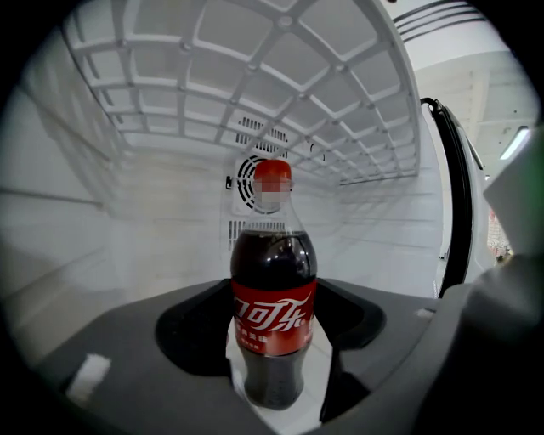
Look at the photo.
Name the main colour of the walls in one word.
White
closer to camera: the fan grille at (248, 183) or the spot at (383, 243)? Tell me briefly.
Looks like the fan grille at (248, 183).
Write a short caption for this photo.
A gripper holds a bottle of cola inside a white refrigerator-like compartment.
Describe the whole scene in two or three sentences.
A bottle of dark cola with a red label and red cap stands between the dark jaws of a gripper. Around it is a white compartment that looks like the inside of a refrigerator, with a grid-like shelf overhead and a round vent on the back wall. An open door edge with a black seal is visible on the right.
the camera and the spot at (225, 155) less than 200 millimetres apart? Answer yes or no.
yes
